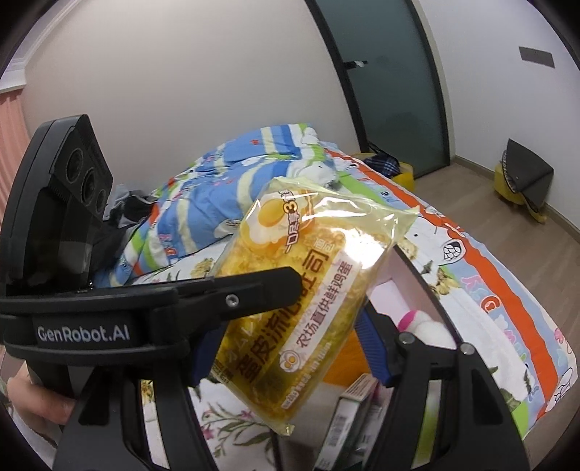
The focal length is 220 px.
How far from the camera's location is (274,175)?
0.639m

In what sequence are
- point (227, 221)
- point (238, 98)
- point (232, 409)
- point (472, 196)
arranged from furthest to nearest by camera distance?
point (472, 196), point (238, 98), point (227, 221), point (232, 409)

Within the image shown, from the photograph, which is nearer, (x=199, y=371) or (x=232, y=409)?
(x=199, y=371)

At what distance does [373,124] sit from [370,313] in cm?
148.2

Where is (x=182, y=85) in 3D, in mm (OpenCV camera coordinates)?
(-609, -834, 916)

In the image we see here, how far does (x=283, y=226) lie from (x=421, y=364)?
10.0 centimetres

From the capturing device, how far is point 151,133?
1.007 meters

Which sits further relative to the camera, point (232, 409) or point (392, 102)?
point (392, 102)

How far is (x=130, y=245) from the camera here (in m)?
0.710

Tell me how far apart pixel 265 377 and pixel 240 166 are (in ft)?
3.200

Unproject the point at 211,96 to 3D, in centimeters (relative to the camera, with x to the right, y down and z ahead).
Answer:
(-44.5, -76.9, 99.5)

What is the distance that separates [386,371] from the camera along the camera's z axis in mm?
65

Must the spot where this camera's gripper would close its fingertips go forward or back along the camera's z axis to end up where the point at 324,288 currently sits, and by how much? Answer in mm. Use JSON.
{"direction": "back", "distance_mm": 28}

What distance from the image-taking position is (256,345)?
104 mm

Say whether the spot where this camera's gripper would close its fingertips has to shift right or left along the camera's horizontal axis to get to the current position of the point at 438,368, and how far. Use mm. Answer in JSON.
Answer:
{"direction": "right", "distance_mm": 56}

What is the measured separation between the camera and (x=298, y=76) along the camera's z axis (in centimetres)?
103.3

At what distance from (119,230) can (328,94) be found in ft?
4.253

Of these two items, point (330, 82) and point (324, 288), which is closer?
point (324, 288)

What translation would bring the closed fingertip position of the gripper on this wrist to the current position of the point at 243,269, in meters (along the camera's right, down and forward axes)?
(-0.030, -0.017, -0.001)

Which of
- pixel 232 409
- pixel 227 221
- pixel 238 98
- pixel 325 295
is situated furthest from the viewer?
pixel 238 98

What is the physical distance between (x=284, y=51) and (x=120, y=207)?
117.9 centimetres

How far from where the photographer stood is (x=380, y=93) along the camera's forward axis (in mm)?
1144

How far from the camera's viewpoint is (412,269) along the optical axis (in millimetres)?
247

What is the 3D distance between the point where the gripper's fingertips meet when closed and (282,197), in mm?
61

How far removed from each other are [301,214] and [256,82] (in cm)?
123.3

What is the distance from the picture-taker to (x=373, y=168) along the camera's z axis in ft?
3.500

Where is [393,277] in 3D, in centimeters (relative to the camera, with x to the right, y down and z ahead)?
(17.4, 7.2, 35.0)
